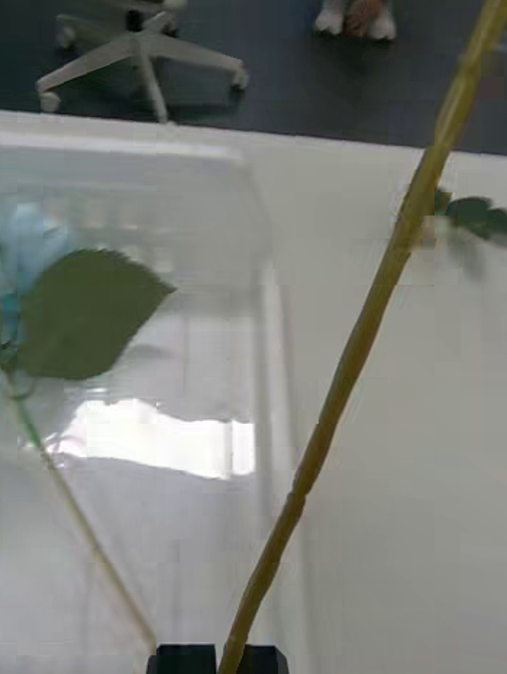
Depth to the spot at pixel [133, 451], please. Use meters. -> 0.372m.
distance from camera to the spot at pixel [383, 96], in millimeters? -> 2077mm.
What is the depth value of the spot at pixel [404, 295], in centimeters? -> 50.0cm.
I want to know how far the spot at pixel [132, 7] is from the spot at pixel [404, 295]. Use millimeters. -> 1557mm.
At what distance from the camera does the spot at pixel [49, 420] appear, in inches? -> 14.8in.
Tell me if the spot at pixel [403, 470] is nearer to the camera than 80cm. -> Yes.
